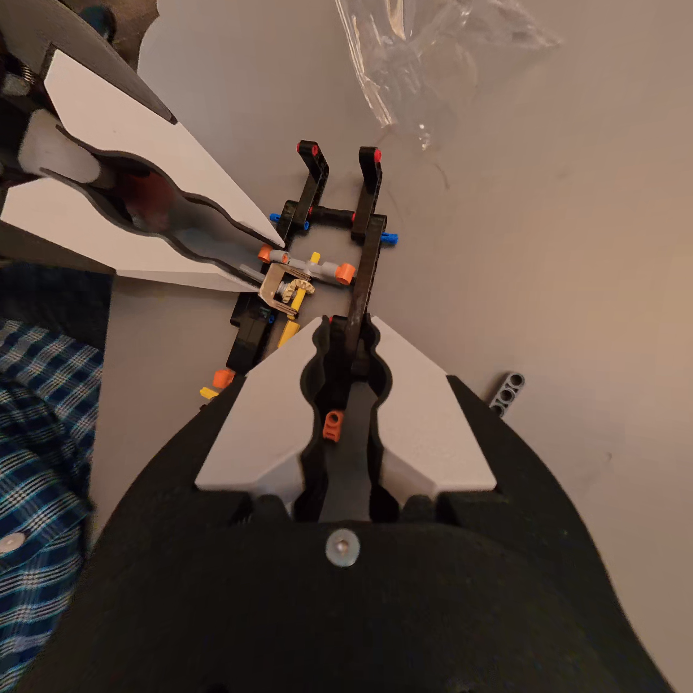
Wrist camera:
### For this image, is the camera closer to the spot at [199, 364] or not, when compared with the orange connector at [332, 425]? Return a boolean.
false

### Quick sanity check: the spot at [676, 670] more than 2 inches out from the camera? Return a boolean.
true

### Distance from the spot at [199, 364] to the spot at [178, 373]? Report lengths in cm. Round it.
2 centimetres

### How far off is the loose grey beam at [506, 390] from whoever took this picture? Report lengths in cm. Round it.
13 centimetres

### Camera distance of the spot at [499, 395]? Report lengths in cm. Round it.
13 centimetres

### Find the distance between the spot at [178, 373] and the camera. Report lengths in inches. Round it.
8 inches

